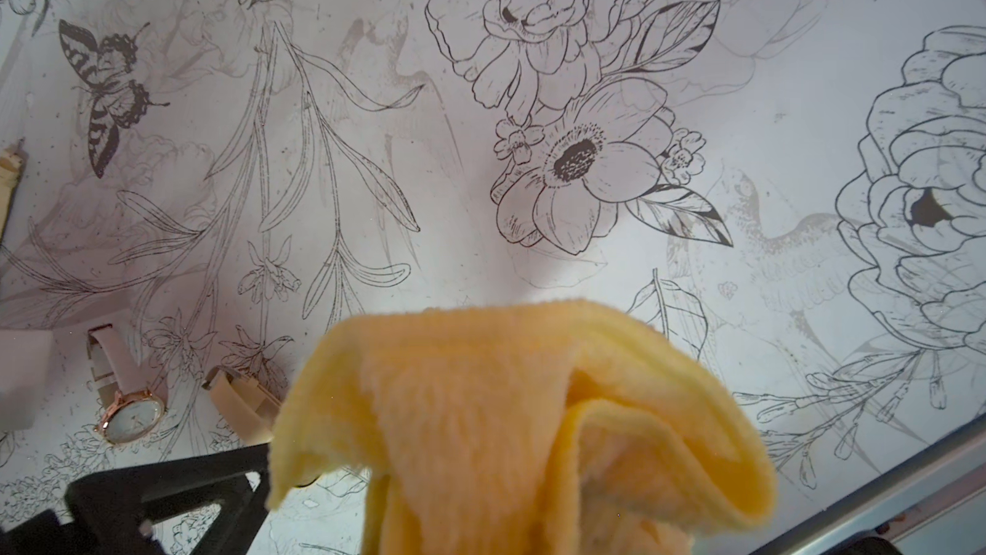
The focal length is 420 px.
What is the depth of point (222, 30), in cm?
23.8
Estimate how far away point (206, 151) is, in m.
0.24
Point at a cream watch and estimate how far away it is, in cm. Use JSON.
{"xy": [133, 404], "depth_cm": 24.3}
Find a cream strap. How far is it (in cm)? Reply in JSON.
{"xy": [248, 404], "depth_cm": 22.8}
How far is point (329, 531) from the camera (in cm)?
24.6
